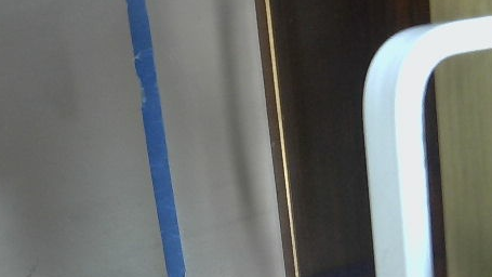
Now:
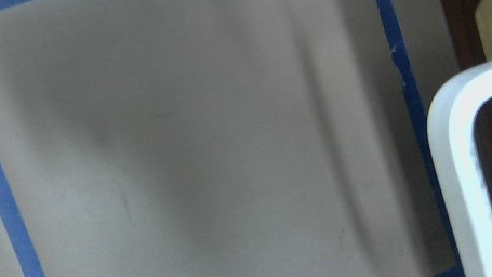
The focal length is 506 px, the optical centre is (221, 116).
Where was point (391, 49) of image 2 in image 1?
[136, 55]
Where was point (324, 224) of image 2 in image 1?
[15, 259]
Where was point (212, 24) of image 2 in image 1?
out of view
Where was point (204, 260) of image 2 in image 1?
out of view
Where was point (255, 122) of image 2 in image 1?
out of view
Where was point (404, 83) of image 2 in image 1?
[146, 99]
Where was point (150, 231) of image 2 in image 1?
out of view
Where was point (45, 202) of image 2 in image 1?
out of view
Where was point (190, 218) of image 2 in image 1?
out of view
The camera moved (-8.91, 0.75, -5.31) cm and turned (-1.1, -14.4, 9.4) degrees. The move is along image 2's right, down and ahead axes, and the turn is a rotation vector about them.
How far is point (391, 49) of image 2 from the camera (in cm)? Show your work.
Match in image 1: (136, 55)
Lens distortion: small
With the camera's turn undone = (136, 55) rotated by (1.1, 14.4, -9.4) degrees = (254, 50)
Parallax in x = 254 - 391 = -137 px
Pixels from centre = 254 - 221 = 33 px
Depth = (focal length · move right - pixels from centre · move ahead) / parallax = (506 · (-8.91) - 33 · (-5.31)) / (-137) = (-4508.46 - (-175.23)) / (-137) = -4333.23 / (-137) = 31.6 cm
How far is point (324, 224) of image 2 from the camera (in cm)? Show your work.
Match in image 1: (15, 259)
Lens distortion: small
With the camera's turn undone = (15, 259) rotated by (1.1, 14.4, -9.4) degrees = (175, 260)
Parallax in x = 175 - 324 = -149 px
Pixels from centre = 175 - 221 = -46 px
Depth = (focal length · move right - pixels from centre · move ahead) / parallax = (506 · (-8.91) - (-46) · (-5.31)) / (-149) = (-4508.46 - 244.26) / (-149) = -4752.72 / (-149) = 31.9 cm
